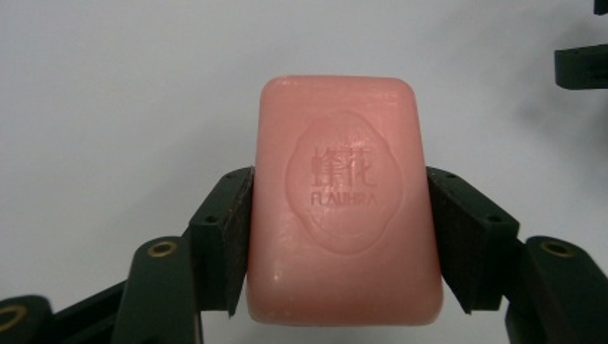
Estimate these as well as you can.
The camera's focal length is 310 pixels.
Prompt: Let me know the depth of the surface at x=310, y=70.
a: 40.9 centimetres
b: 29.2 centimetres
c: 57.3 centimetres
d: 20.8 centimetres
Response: d

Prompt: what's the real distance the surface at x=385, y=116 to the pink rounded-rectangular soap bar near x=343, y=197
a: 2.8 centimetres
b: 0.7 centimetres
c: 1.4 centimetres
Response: a

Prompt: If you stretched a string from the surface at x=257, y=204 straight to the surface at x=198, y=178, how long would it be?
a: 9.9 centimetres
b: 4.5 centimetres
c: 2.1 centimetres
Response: a

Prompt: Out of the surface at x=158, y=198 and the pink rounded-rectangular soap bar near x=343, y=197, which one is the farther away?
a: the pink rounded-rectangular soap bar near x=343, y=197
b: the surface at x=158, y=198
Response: b

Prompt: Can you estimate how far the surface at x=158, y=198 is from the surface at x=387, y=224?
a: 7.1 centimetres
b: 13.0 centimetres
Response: b

